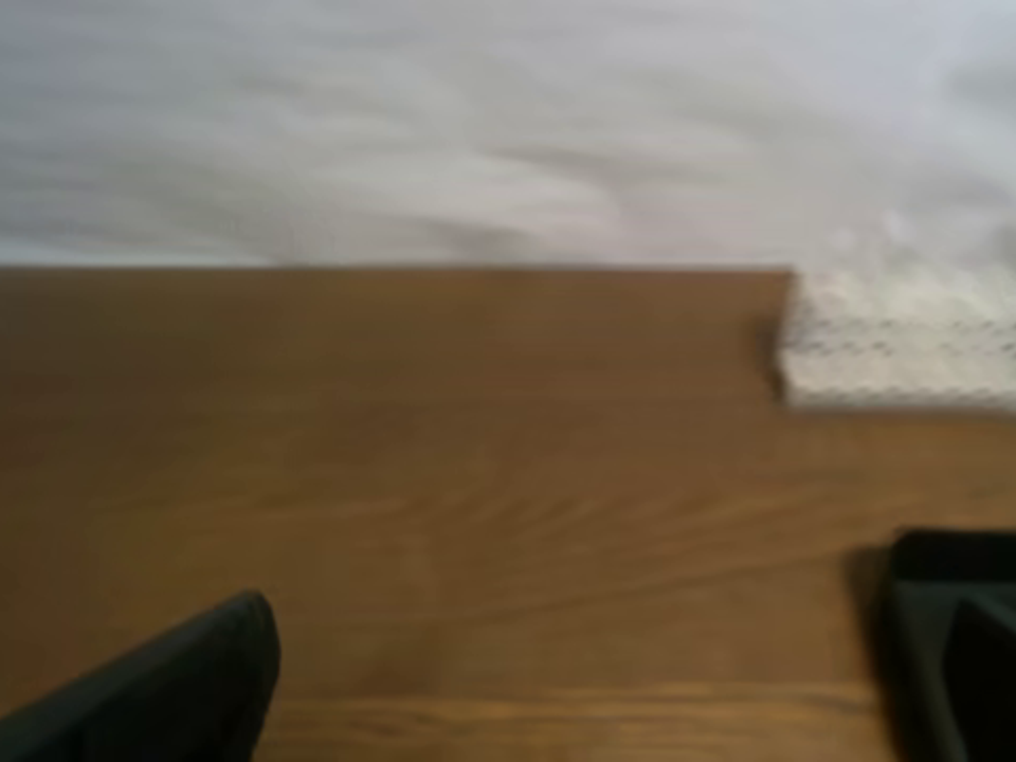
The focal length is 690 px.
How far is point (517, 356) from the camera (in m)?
0.533
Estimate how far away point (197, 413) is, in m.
0.479
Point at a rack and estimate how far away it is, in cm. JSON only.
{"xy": [930, 337], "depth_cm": 45.0}
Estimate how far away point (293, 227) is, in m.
0.593
